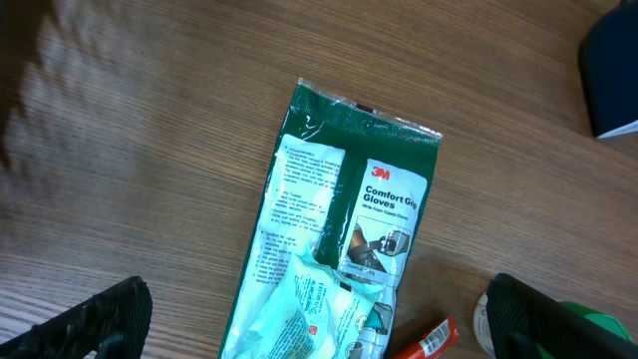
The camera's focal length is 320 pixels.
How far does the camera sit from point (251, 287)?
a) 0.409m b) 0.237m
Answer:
b) 0.237m
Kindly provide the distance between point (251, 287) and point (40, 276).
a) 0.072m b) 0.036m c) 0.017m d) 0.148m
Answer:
d) 0.148m
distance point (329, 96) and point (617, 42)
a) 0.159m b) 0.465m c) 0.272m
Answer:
c) 0.272m
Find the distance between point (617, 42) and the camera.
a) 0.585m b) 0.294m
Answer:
b) 0.294m
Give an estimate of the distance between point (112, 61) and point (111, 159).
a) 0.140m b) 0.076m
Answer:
b) 0.076m
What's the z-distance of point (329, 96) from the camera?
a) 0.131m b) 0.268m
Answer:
b) 0.268m
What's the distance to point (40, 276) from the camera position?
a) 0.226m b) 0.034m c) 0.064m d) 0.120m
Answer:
a) 0.226m
